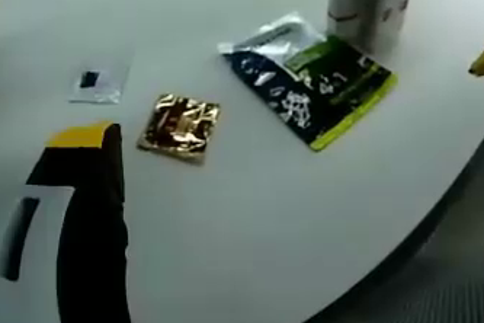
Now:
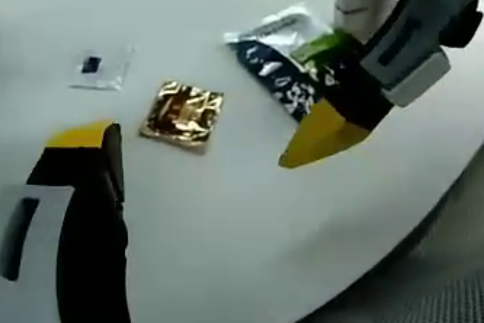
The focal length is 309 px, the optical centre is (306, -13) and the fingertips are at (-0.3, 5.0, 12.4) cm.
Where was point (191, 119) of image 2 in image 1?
[188, 131]
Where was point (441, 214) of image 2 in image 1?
[444, 216]
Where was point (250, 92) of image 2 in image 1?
[245, 102]
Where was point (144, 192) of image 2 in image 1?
[143, 202]
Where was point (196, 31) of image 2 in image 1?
[191, 43]
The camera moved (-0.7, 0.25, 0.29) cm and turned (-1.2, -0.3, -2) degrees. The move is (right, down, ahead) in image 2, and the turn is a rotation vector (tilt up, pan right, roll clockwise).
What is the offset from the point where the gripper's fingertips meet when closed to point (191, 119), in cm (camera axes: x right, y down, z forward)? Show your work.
Same point in image 1: (188, 131)
Lens distortion: too large to triangulate
Depth by eye ≈ 23.3 cm
Right of the camera ≈ -9.8 cm
Down from the camera ≈ 11.3 cm
Offset = (right, down, depth) - fingertips = (-9.8, 11.3, 23.3) - (-0.3, 5.0, 12.4) = (-9.5, 6.3, 10.9) cm
Between the fingers? no
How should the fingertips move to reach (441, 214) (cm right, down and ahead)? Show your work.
Same point in image 1: (444, 216)
Lens distortion: too large to triangulate
Depth by eye ≈ 16.9 cm
Right of the camera ≈ 10.2 cm
Down from the camera ≈ 17.1 cm
Offset = (right, down, depth) - fingertips = (10.2, 17.1, 16.9) - (-0.3, 5.0, 12.4) = (10.5, 12.1, 4.5) cm
Between the fingers? no
